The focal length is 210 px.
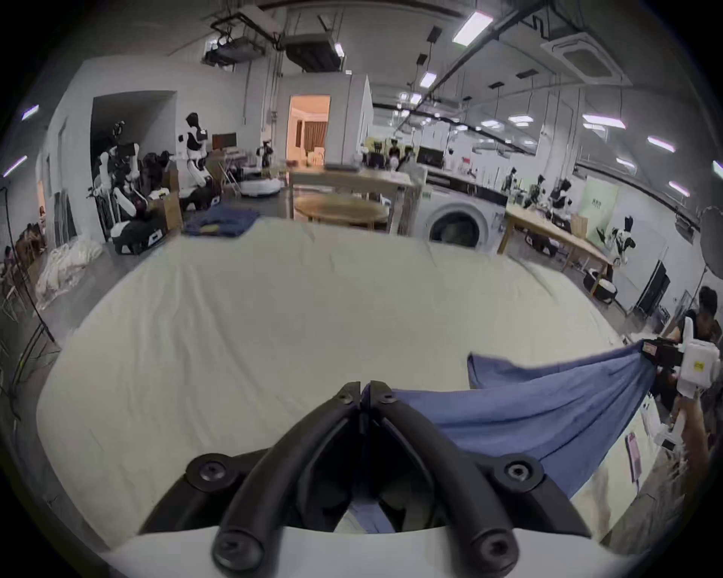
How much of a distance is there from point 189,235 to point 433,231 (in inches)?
51.26

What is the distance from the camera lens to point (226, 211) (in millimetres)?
754

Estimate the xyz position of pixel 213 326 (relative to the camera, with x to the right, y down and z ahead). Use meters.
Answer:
(-0.290, 0.071, 0.352)

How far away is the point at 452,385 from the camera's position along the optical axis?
33.2 centimetres

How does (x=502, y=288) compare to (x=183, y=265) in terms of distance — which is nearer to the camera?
(x=183, y=265)

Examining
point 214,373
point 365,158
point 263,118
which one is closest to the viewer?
point 214,373

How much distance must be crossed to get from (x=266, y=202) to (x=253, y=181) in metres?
0.481

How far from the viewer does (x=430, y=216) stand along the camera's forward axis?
1.213 meters

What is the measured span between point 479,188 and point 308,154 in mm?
5802

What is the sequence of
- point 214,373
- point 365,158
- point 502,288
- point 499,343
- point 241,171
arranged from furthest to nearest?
point 241,171, point 365,158, point 502,288, point 499,343, point 214,373

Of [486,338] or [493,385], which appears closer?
[493,385]

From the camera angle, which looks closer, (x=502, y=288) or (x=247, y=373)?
(x=247, y=373)

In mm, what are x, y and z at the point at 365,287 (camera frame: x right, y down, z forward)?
(8, -5, 531)

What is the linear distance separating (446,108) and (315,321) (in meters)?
8.041

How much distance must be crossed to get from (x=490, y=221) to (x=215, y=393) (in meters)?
1.525

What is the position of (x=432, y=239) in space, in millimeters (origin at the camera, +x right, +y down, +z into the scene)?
(457, -324, 1318)

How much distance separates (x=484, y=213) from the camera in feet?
3.778

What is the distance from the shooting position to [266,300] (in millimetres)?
437

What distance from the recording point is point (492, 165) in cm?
554.4

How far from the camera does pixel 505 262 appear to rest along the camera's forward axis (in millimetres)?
828

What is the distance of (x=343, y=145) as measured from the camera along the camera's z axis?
490.0 centimetres

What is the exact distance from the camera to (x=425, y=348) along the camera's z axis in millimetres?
397

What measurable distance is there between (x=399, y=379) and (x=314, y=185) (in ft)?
4.335
